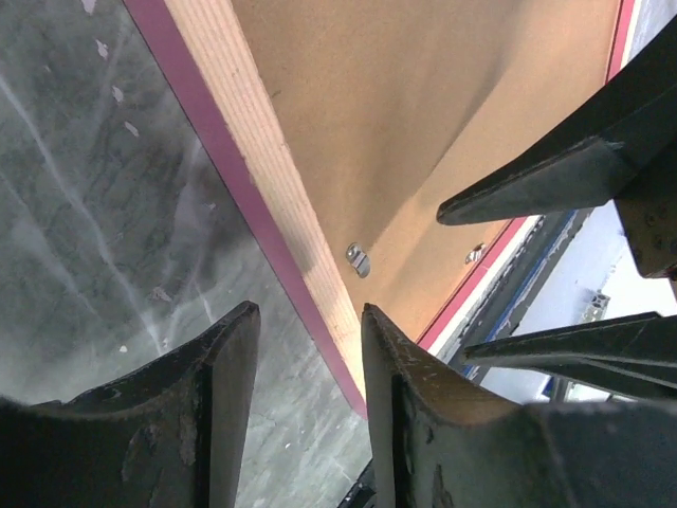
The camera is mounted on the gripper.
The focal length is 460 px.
If the gripper were to line up with the brown backing board at (383, 95), would it shift left or right? Tell me briefly.
From what I can see, right.
Compute the distance along the gripper's forward axis from the finger tips to the brown backing board at (383, 95). Tell me briefly.
Around 73mm to go.
